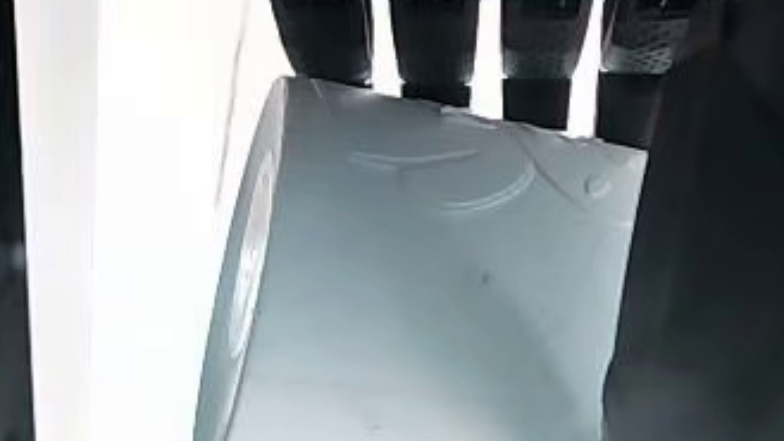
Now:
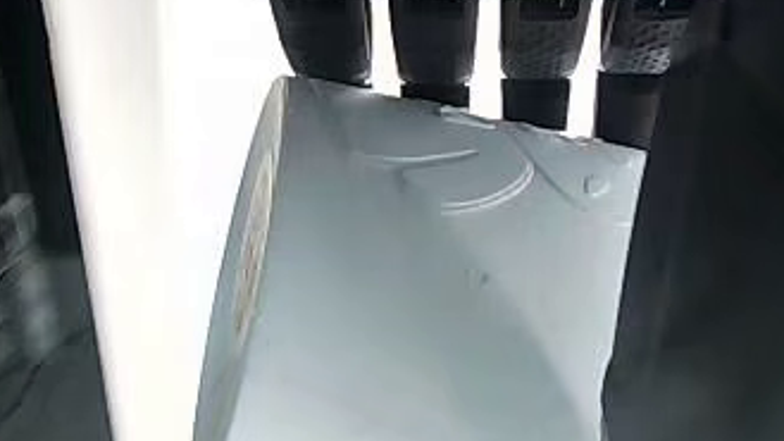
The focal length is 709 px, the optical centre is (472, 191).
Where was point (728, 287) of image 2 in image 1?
on the gripper
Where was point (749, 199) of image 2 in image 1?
on the gripper
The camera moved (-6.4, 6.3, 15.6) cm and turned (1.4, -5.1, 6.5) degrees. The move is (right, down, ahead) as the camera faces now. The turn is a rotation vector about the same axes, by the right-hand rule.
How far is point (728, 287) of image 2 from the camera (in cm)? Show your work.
In image 1: it moves with the camera, so can't triangulate
Depth ≈ 5.5 cm
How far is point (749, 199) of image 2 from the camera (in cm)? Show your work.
In image 1: it moves with the camera, so can't triangulate
Depth ≈ 5.2 cm
